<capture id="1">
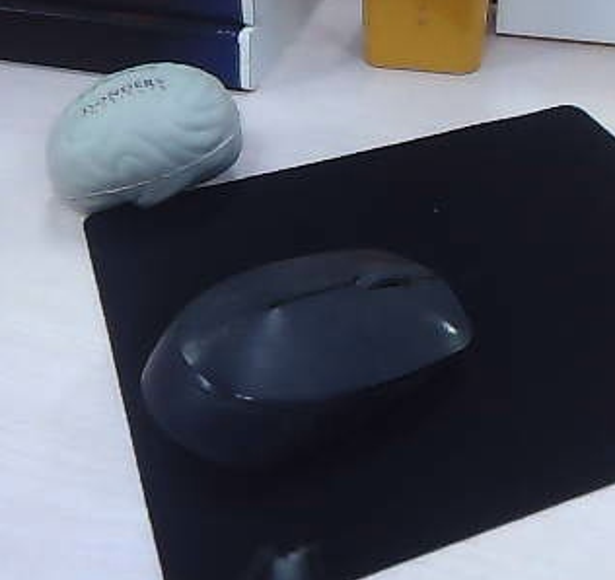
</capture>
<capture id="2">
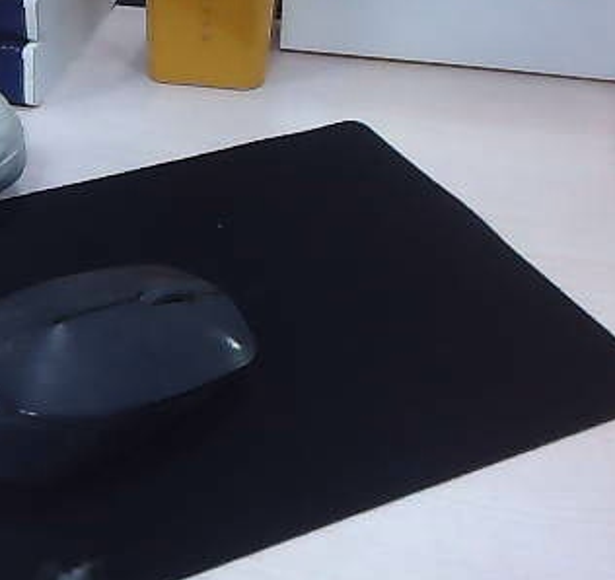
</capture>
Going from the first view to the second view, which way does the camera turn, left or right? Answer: right
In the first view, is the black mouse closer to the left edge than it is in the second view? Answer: no
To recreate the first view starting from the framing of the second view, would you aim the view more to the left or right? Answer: left
